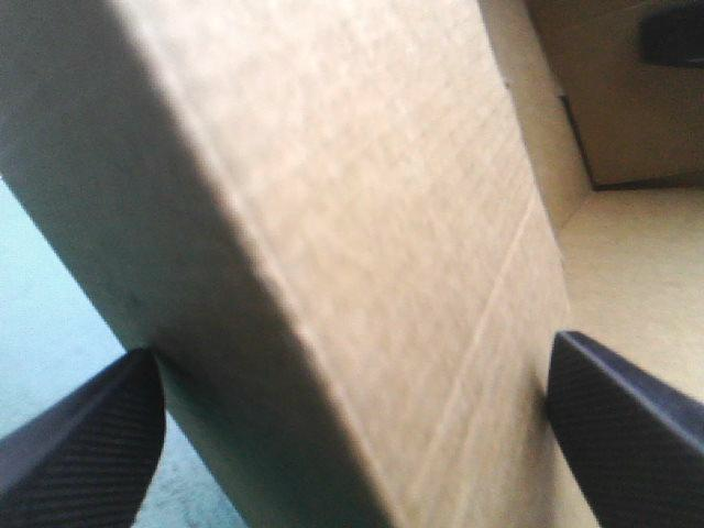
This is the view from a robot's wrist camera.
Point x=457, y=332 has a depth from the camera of 101 millimetres.
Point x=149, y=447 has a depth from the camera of 111 millimetres.
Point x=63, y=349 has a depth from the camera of 440 millimetres.
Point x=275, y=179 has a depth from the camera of 71 millimetres.
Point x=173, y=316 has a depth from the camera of 98 millimetres.
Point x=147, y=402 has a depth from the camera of 110 millimetres.
